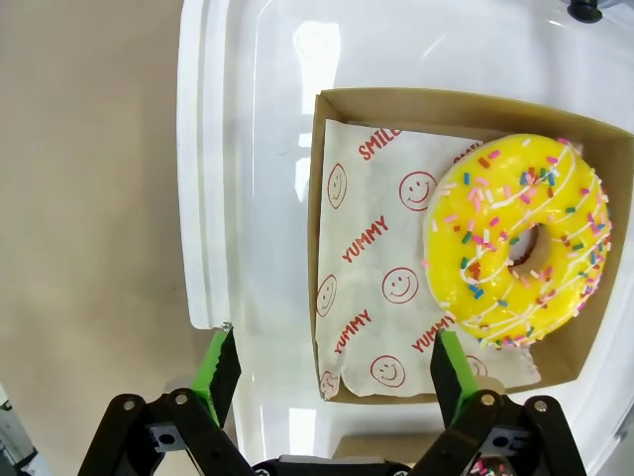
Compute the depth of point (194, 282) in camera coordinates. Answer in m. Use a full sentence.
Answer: As far as I can tell, point (194, 282) is 0.149 meters from the camera.
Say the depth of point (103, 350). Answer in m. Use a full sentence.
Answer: The distance between the camera and point (103, 350) comes out to 0.202 meters.
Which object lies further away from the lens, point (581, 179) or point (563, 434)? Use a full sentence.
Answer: Between point (581, 179) and point (563, 434), the one lying at greater depth is point (581, 179).
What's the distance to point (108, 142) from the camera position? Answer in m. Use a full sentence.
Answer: The camera sees point (108, 142) at a depth of 0.159 meters.
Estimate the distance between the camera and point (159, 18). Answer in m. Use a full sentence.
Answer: The depth of point (159, 18) is 0.138 meters.
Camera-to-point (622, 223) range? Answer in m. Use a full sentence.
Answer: In camera coordinates, point (622, 223) has a depth of 0.121 meters.
